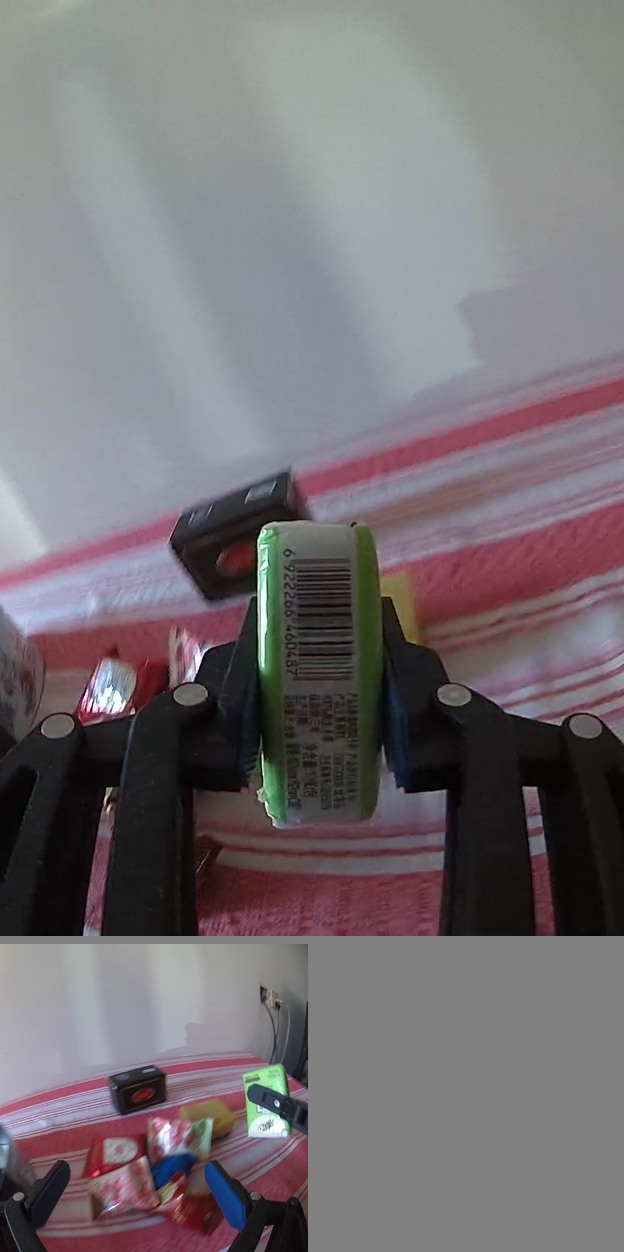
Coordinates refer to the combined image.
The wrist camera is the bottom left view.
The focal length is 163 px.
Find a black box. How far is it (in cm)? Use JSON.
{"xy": [138, 1089], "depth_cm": 26.1}
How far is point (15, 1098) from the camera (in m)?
0.399
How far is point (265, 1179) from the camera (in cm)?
15.3
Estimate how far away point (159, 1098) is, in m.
0.288
